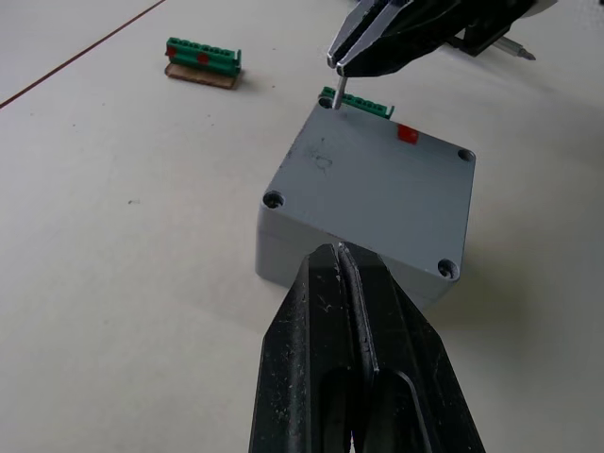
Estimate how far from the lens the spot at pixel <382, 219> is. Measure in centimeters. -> roughly 13.5 cm
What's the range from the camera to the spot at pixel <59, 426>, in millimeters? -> roughly 131 mm
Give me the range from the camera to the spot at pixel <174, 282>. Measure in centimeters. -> roughly 16.9 cm
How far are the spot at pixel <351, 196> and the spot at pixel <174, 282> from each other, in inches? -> roughly 3.5 in
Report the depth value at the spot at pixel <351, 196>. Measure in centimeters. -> roughly 14.3 cm
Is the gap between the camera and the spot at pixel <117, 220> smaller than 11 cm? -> no
